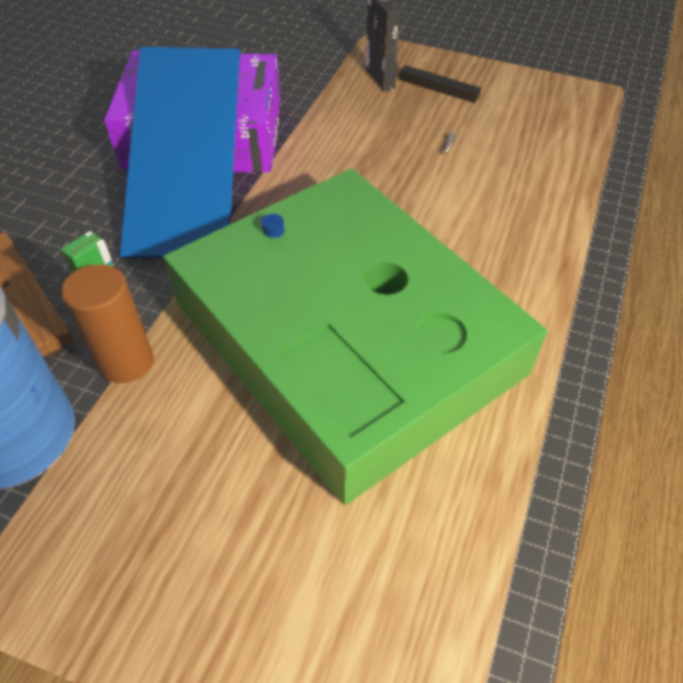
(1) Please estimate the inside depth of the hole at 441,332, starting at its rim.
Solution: About 0.4 cm
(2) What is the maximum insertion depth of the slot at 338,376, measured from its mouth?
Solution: About 0.3 cm
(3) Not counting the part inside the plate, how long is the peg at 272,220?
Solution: About 0.8 cm
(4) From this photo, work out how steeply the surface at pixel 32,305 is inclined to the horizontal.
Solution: About 0°
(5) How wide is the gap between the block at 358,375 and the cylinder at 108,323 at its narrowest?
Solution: About 3.3 cm
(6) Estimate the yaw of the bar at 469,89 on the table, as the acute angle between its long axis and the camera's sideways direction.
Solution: About 29°
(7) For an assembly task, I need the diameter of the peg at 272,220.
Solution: About 1.4 cm
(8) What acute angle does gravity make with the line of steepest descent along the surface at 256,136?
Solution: About 0°
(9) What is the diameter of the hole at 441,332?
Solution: About 3.1 cm
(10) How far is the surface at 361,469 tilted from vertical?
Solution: About 1°
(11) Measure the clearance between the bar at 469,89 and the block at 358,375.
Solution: About 19.3 cm
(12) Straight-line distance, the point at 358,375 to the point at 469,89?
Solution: About 36.5 cm
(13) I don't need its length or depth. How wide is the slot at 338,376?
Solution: About 3.8 cm
